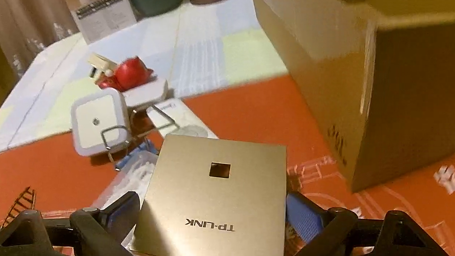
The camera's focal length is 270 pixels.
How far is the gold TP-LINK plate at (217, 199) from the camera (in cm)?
13.8
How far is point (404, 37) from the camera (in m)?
0.092
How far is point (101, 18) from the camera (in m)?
0.534
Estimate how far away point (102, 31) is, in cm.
55.4
